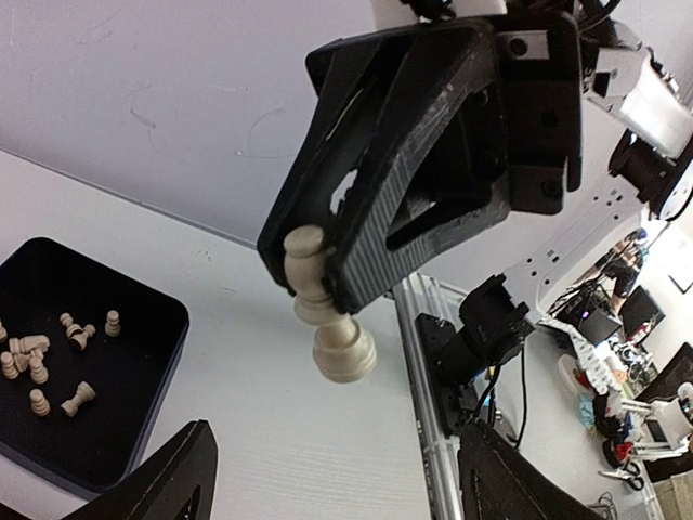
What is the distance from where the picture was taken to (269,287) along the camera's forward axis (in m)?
0.466

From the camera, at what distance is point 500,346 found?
0.380 metres

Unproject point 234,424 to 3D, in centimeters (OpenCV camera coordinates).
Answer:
(-9.4, 15.6, 30.5)

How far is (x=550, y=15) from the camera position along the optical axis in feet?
0.272

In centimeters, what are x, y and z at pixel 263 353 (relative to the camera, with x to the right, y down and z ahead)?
(-7.9, 10.7, 38.4)

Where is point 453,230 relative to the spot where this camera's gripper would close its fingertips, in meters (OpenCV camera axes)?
(0.033, -0.059, 0.006)

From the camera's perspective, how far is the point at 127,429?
9.80 inches

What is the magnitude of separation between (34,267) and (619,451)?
34.66 inches

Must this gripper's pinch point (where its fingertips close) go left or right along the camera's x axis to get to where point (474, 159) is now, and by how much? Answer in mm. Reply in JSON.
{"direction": "right", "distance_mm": 43}

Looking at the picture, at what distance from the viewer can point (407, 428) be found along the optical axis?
388 millimetres

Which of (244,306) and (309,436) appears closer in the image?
(309,436)

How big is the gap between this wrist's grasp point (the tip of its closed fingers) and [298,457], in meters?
0.256

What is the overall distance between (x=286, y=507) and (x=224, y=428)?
0.090 m

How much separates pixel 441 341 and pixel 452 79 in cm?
47.3

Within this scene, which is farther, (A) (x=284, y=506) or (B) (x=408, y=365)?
(B) (x=408, y=365)

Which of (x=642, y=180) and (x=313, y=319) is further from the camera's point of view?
(x=642, y=180)

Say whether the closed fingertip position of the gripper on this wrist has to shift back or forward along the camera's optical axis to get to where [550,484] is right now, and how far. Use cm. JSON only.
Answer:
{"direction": "back", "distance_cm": 3.6}

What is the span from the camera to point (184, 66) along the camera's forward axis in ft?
1.285

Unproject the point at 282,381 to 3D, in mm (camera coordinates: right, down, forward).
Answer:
(-57, 133, 366)

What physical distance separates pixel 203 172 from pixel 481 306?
39.6 cm

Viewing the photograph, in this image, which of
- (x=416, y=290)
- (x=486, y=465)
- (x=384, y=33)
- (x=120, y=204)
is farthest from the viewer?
(x=416, y=290)

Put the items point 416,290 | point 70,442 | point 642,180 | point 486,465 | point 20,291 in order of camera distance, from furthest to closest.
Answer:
point 416,290 → point 642,180 → point 20,291 → point 70,442 → point 486,465

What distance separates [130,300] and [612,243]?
50.0 cm

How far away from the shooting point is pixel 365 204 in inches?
2.92

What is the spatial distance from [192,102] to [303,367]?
352 millimetres

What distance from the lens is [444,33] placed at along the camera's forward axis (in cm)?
8.6

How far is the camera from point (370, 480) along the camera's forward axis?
317 millimetres
